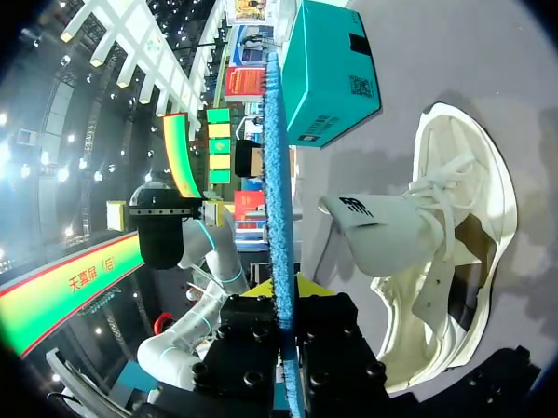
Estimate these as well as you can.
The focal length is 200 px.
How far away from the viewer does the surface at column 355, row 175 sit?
411 mm
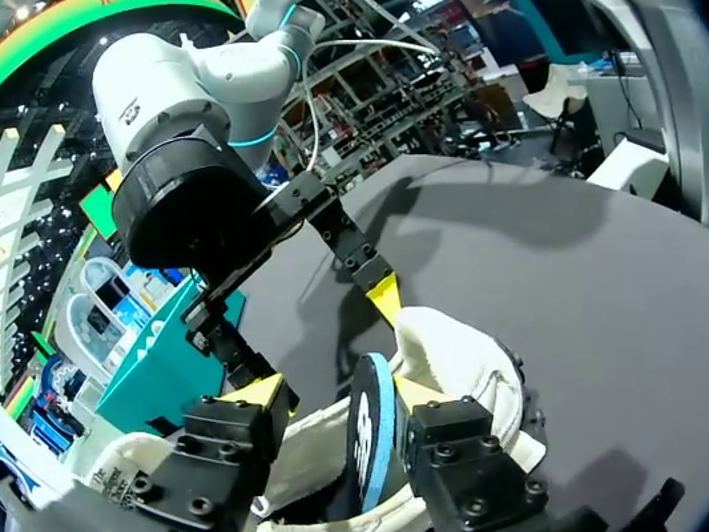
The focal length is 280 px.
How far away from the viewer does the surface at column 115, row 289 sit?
4016 mm
